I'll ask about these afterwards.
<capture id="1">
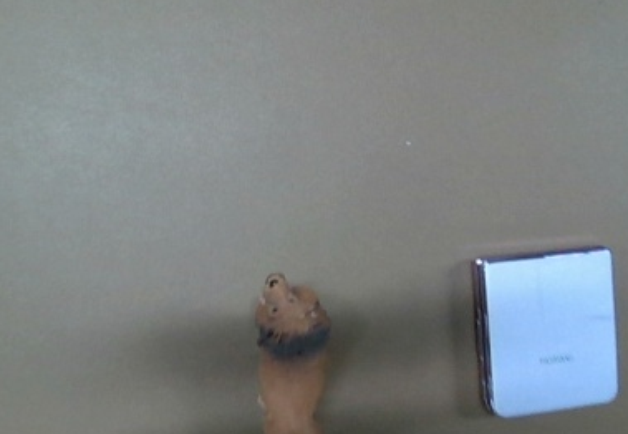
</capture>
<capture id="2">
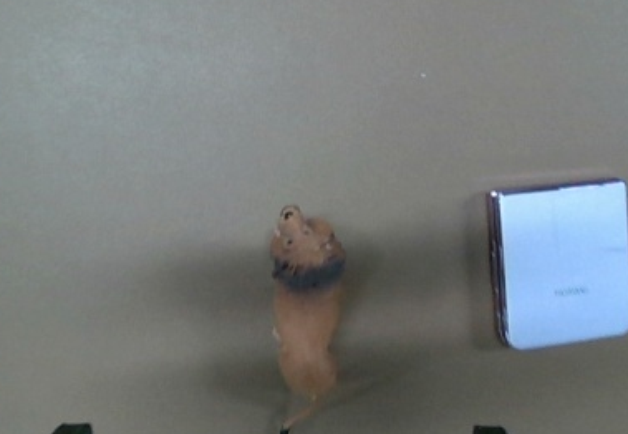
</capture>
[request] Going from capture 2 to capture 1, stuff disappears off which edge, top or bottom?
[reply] bottom
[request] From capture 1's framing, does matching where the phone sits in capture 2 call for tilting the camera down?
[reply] yes
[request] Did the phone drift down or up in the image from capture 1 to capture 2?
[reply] up
